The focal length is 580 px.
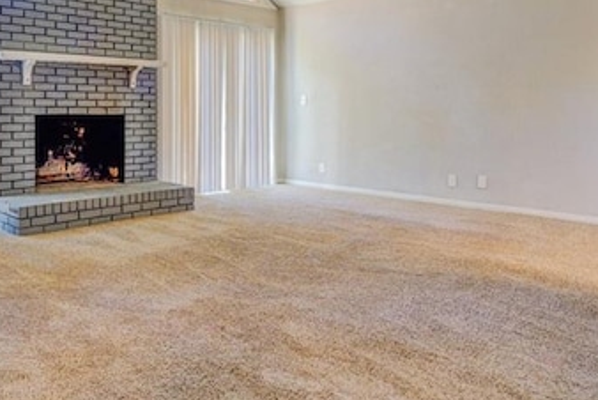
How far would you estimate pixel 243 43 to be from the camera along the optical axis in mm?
7514

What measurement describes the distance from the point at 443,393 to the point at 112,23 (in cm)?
495

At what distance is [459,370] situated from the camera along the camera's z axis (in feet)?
8.29

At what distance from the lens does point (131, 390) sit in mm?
2145

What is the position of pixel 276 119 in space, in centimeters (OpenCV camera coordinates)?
(-33, -113, 819)

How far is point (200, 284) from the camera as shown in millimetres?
3483

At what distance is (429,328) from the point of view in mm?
2986

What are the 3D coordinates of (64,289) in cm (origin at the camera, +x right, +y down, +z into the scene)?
(-136, 52, 327)

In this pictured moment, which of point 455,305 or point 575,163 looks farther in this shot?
point 575,163

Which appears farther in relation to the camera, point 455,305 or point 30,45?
point 30,45

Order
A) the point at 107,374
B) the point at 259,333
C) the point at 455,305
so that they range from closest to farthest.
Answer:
1. the point at 107,374
2. the point at 259,333
3. the point at 455,305

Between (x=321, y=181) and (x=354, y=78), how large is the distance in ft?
4.67

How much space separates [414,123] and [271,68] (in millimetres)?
2157

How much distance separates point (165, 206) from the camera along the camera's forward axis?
5.67 meters

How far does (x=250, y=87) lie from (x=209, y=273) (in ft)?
14.5

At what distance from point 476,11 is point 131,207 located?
4.15m

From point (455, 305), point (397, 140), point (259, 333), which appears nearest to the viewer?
point (259, 333)

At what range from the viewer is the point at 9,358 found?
233 centimetres

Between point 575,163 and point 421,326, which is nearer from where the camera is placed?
point 421,326

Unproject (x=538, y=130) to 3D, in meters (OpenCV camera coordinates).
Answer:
(2.32, -0.71, 6.21)

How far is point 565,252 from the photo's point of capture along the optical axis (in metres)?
4.76

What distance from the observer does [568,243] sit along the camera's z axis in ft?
16.7

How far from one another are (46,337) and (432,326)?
183cm
